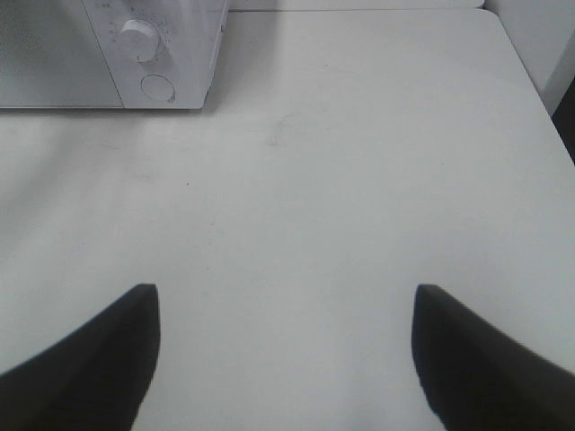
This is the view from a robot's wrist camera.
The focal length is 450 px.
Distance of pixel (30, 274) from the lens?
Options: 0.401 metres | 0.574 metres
0.401 metres
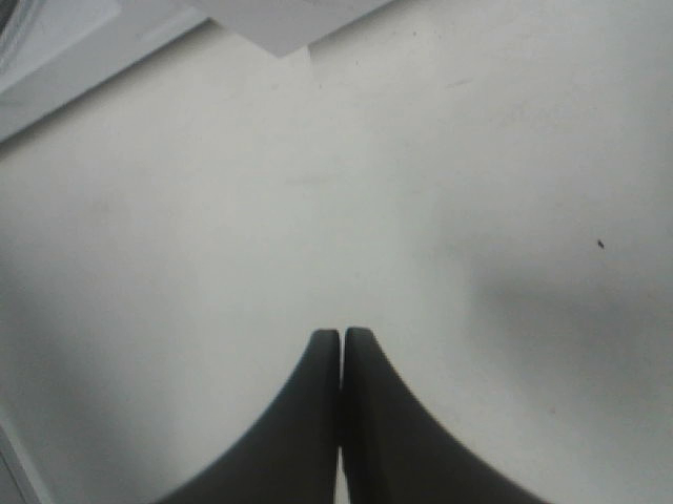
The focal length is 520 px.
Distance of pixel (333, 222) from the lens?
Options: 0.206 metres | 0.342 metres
0.206 metres
